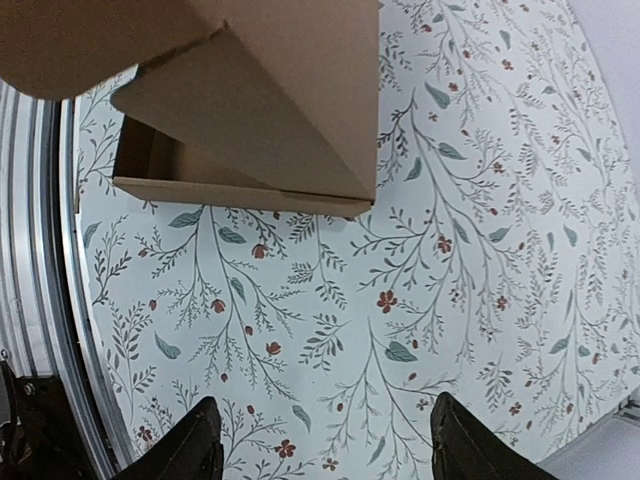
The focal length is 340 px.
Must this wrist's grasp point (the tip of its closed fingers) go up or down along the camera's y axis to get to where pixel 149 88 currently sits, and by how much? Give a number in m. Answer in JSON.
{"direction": "up", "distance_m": 0.095}

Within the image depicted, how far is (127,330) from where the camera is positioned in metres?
0.253

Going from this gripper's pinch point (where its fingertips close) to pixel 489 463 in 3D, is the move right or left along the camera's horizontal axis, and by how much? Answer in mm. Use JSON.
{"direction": "right", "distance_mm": 34}

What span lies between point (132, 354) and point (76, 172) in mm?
173

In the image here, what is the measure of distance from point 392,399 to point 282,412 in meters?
0.100

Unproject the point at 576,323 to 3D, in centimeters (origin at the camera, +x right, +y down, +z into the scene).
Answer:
(30.8, 10.3, 32.4)

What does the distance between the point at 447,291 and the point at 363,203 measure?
130mm

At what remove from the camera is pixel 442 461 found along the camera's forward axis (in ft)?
0.265

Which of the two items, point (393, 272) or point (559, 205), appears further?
point (559, 205)

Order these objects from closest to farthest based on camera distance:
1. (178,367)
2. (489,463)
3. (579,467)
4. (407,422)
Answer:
1. (489,463)
2. (178,367)
3. (407,422)
4. (579,467)

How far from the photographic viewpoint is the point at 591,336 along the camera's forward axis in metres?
0.328

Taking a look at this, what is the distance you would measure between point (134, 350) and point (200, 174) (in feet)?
0.531

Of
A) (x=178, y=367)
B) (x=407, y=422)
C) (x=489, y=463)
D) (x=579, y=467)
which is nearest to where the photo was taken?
(x=489, y=463)

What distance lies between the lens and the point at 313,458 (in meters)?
0.268

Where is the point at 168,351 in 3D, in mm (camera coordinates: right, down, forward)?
(-129, 95, 257)

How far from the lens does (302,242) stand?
0.281 meters

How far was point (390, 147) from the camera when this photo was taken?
0.299 metres

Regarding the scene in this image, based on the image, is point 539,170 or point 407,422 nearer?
point 407,422

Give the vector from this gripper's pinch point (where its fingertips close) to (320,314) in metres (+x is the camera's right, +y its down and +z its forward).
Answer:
(-0.002, 0.011, 0.186)

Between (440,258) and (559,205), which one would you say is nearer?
(440,258)

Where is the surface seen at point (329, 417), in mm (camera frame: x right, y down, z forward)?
(7, 159, 274)

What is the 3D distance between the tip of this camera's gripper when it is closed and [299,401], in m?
0.199

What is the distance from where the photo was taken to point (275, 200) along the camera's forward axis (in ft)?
0.769

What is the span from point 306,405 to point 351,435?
2.11 inches

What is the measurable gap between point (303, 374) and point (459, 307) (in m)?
0.156

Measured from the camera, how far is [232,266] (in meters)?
0.271

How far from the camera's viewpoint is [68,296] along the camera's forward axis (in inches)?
10.14
